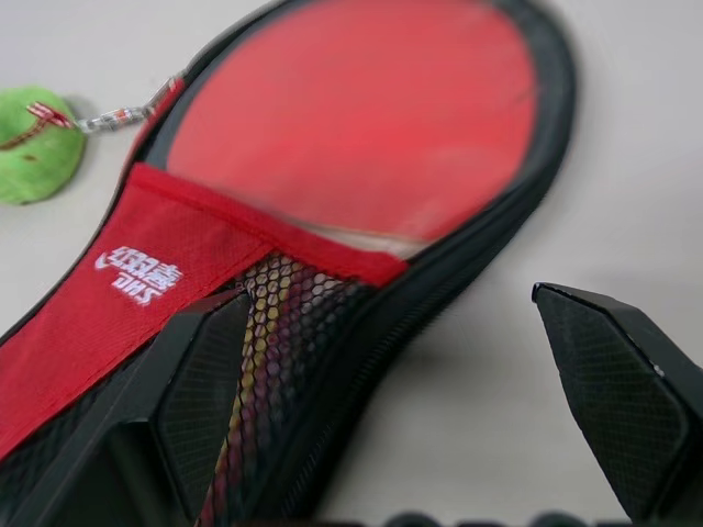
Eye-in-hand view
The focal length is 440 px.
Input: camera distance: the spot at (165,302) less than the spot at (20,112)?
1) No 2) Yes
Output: 2)
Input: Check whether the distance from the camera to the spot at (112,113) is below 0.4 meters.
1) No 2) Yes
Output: 2)
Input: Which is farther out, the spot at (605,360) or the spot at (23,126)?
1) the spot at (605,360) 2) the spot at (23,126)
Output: 2)
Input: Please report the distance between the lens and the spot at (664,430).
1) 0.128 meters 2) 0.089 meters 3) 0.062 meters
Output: 3)
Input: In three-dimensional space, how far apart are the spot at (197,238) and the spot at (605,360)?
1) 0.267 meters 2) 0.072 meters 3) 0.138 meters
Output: 3)
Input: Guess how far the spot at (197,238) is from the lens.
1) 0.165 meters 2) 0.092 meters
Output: 1)
